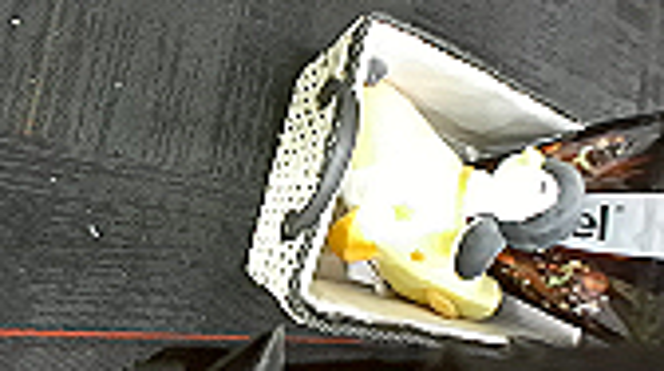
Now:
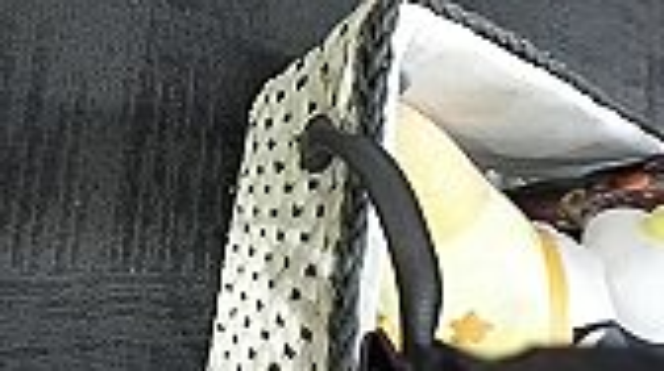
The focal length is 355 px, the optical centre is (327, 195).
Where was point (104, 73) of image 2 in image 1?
[210, 55]
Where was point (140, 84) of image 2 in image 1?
[228, 63]
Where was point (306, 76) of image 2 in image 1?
[326, 62]
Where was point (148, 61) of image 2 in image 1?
[234, 49]
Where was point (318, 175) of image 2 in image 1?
[324, 111]
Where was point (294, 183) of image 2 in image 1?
[313, 118]
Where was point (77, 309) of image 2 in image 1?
[183, 189]
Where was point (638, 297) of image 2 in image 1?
[507, 195]
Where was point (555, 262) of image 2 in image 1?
[466, 177]
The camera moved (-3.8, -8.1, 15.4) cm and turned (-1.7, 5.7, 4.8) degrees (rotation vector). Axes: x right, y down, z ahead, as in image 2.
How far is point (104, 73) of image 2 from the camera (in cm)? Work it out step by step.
Same point in image 1: (210, 55)
Lens distortion: small
With the camera's turn undone = (210, 55) rotated by (1.7, -5.7, -4.8) degrees = (155, 49)
Parallax in x = 155 - 104 = 51 px
Pixels from centre = 155 - 327 = -172 px
Depth = (focal length · move right - pixels from centre · move ahead) / parallax = (355 · (-3.8) - (-172) · 15.4) / 51 = (-1349 - (-2648.8)) / 51 = 1299.8 / 51 = 25.5 cm
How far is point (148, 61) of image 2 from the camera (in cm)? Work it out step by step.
Same point in image 1: (234, 49)
Lens distortion: small
With the camera's turn undone = (234, 49) rotated by (1.7, -5.7, -4.8) degrees = (181, 42)
Parallax in x = 181 - 148 = 33 px
Pixels from centre = 181 - 327 = -146 px
Depth = (focal length · move right - pixels from centre · move ahead) / parallax = (355 · (-3.8) - (-146) · 15.4) / 33 = (-1349 - (-2248.4)) / 33 = 899.4 / 33 = 27.3 cm
